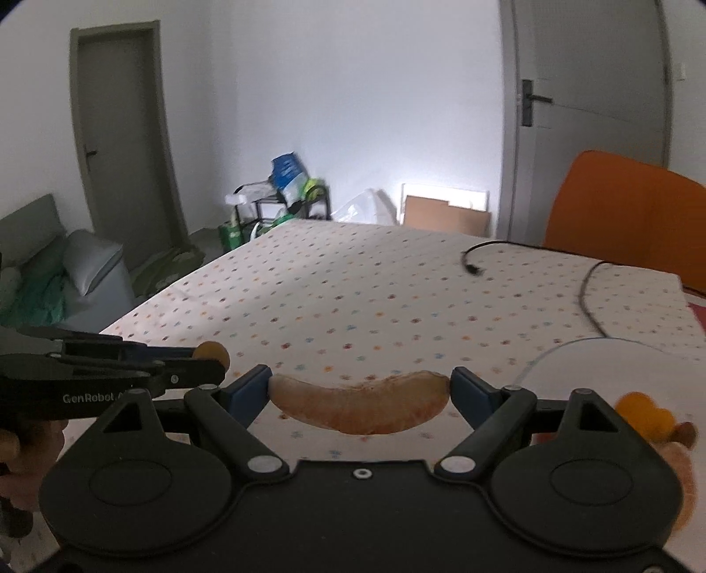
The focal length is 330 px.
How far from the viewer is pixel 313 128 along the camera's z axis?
178.7 cm

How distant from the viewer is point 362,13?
130.6 centimetres

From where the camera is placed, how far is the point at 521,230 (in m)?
1.524

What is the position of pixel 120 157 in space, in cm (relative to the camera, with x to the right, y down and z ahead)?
(-182.4, -100.9, 183.2)

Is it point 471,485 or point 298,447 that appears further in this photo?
point 298,447

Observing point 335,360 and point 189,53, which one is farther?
point 189,53

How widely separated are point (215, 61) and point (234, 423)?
262.7 cm

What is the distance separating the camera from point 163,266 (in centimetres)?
223.0

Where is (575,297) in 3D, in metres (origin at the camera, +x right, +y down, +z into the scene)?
(0.248, 0.008, 0.327)

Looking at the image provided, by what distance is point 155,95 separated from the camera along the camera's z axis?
6.025 feet

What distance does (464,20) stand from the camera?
1.135 meters

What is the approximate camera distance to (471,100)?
1.346 meters

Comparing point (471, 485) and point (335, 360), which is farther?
point (335, 360)

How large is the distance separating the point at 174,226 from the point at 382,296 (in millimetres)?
2650

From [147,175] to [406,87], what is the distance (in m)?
2.014

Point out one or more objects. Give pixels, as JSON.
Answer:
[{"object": "clear round plate", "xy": [587, 366]}]

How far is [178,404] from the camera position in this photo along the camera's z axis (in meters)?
0.078

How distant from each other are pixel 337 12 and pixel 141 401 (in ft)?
6.705
